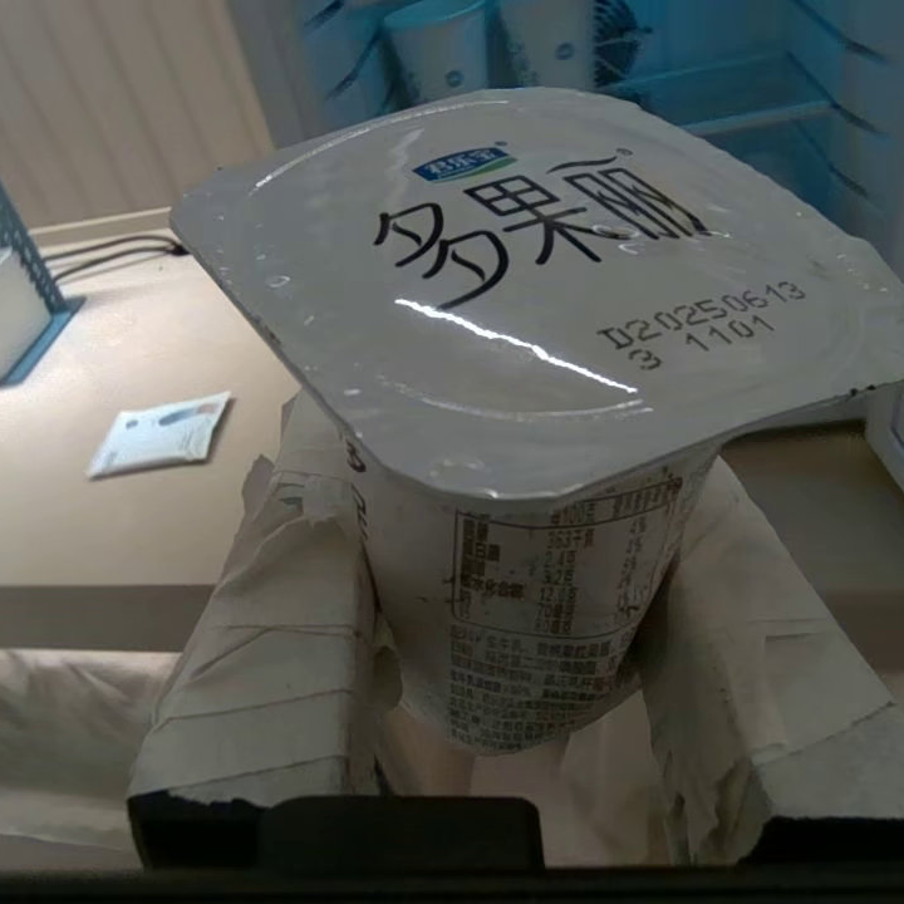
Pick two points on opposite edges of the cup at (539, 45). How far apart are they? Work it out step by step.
Real span ≈ 6.0 cm
Edges: (507, 45), (593, 45)
Span in the image = 593 − 507 = 86 px
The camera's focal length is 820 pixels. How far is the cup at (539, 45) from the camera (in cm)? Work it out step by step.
Distance from the camera = focal length × real span / span in the image = 820 × 6.0 / 86 = 57.2 cm
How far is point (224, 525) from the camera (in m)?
0.665
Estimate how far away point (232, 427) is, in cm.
76.7
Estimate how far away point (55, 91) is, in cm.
112.0
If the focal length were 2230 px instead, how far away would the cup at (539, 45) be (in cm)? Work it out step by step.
Distance from the camera = focal length × real span / span in the image = 2230 × 6.0 / 86 = 155.6 cm
